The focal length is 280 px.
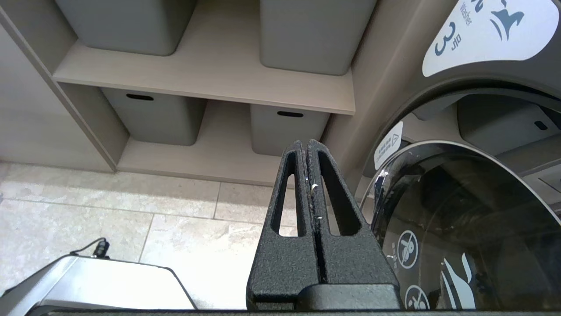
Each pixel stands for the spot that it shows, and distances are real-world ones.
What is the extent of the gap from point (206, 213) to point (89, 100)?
48.2cm

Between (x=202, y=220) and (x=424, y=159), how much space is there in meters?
0.76

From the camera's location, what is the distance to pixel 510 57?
247 mm

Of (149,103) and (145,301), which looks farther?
(149,103)

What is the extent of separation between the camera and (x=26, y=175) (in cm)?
95.9

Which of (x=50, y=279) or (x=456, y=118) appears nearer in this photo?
(x=456, y=118)

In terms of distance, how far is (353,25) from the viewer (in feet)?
2.01

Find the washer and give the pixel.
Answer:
(460,219)

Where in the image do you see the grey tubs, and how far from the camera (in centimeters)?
[280, 127], 91.1 centimeters

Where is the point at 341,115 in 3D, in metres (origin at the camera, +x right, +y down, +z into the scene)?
(0.166, -0.121, 0.804)

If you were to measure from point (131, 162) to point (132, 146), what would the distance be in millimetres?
65

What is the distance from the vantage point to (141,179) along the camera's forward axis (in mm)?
1004

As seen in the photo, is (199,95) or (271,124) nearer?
(199,95)

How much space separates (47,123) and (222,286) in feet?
2.19

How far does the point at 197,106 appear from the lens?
1006 millimetres

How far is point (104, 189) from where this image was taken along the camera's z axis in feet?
3.17

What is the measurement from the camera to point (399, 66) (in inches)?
19.86

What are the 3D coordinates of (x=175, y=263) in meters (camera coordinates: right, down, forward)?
(-0.331, 0.322, 0.871)

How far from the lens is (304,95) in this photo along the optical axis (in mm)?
699
